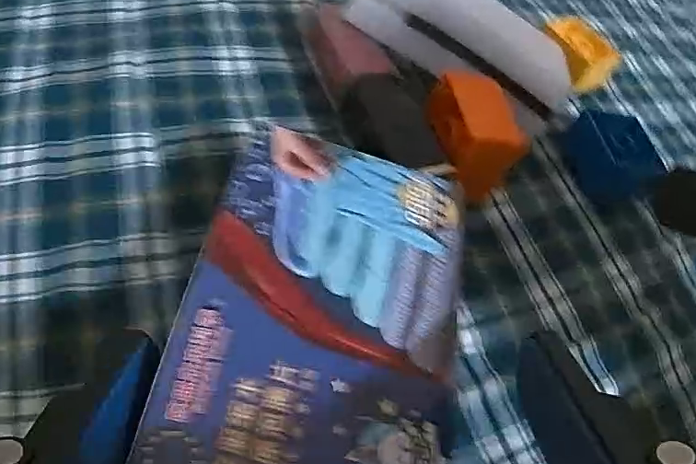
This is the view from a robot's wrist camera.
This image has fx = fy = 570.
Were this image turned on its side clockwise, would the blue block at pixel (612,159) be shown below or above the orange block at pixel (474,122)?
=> below
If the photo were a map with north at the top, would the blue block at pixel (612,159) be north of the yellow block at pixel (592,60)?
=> no
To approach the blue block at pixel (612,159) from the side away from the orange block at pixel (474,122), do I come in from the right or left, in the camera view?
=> right
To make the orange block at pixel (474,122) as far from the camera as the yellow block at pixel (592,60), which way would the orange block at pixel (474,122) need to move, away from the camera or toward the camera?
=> away from the camera
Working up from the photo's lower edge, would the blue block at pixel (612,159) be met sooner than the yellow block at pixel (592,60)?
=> yes
